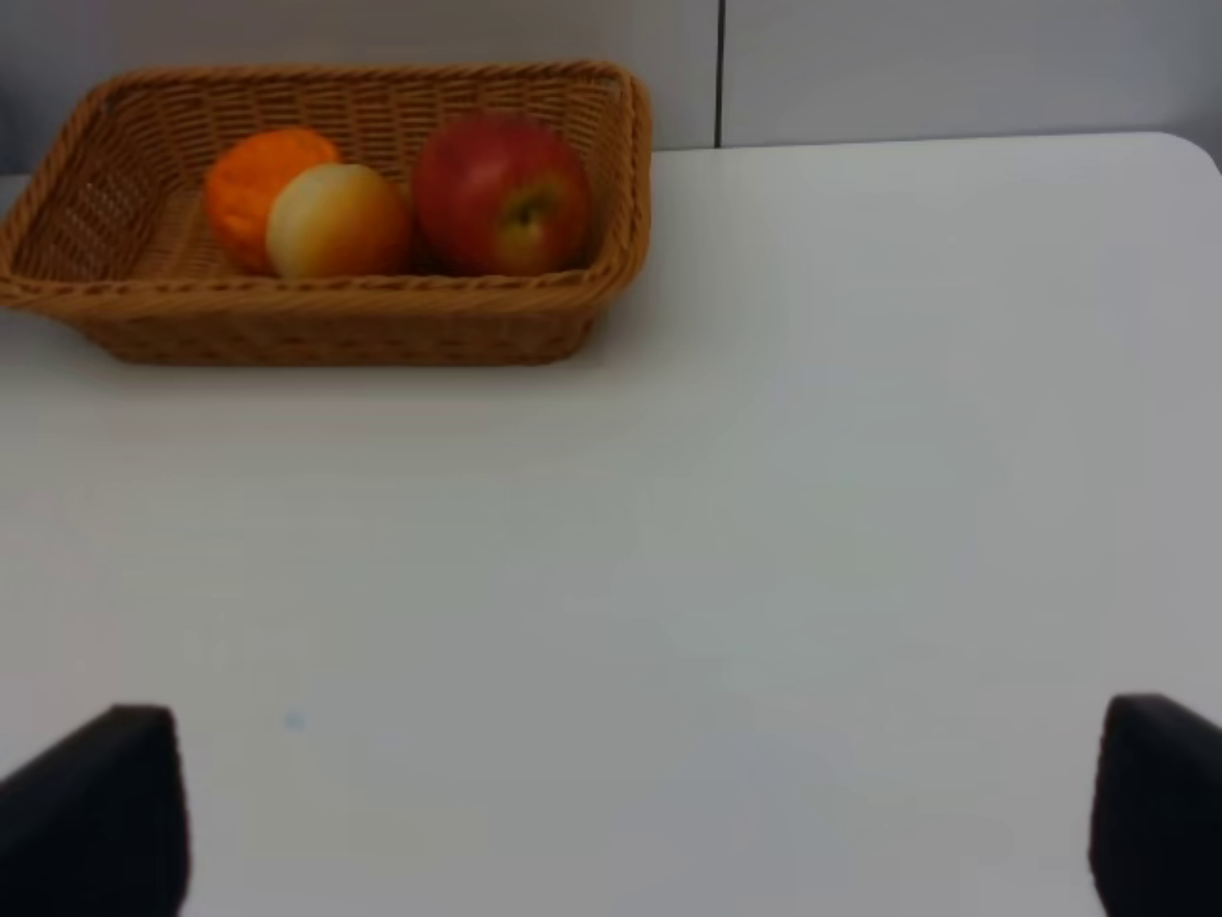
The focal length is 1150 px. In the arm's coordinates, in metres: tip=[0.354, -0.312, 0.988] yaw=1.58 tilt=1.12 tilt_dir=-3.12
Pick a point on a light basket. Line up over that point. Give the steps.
Light basket: pixel (384, 316)
Where the gripper would land: below the picture
Error right in the picture ~ -0.105 m
Error up in the picture ~ 0.325 m
Picture right, in the arm's axes = (cos(yaw), sin(yaw)) = (cos(1.58), sin(1.58)) = (-0.009, 1.000)
Picture up, in the arm's axes = (-sin(yaw), cos(yaw)) = (-1.000, -0.009)
Move = error right * picture right + error up * picture up = -0.105 * (-0.009, 1.000) + 0.325 * (-1.000, -0.009) = (-0.324, -0.108) m
Target = tip + move = (0.354, -0.312) + (-0.324, -0.108) = (0.030, -0.420) m
Distance to move = sqrt((-0.324)**2 + (-0.108)**2) = 0.342 m
Lined up to begin with (within 0.02 m)? 0.342 >= 0.02, so no
